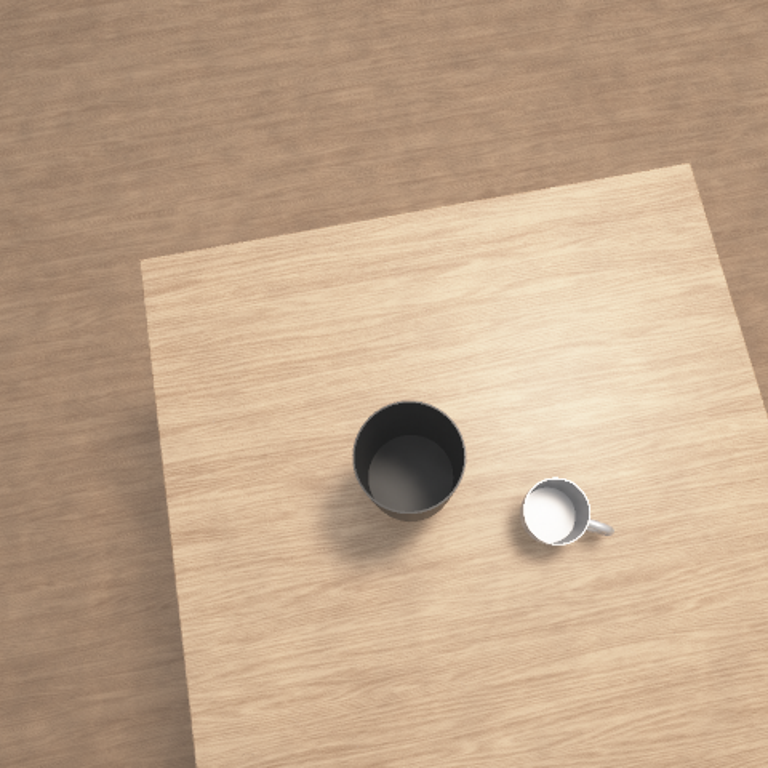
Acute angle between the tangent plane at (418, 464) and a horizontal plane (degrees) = 0
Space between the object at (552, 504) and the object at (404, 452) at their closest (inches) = 3.0
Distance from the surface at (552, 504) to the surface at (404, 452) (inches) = 7.3
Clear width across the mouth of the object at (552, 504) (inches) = 2.8
